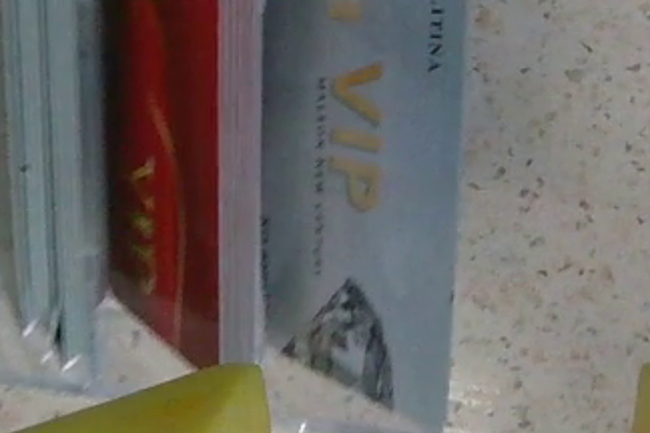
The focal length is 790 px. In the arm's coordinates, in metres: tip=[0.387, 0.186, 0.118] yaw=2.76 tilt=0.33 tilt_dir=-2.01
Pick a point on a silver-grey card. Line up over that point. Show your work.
Silver-grey card: pixel (366, 163)
Spot straight below the gripper: (443, 280)
Offset right in the image ≈ -0.013 m
Offset up in the image ≈ 0.019 m
Image right, in the arm's axes = (cos(yaw), sin(yaw)) = (cos(2.76), sin(2.76)) = (-0.928, 0.372)
Image up, in the arm's axes = (-sin(yaw), cos(yaw)) = (-0.372, -0.928)
Move = offset right · image right + offset up · image up = -0.013 · (-0.928, 0.372) + 0.019 · (-0.372, -0.928) = (0.005, -0.022) m
Goal = tip + move = (0.387, 0.186) + (0.005, -0.022) = (0.392, 0.164) m
Length of the move = √(0.005² + (-0.022)²) = 0.023 m
Already lined up (within 0.02 m)? 0.023 ≥ 0.02, so no
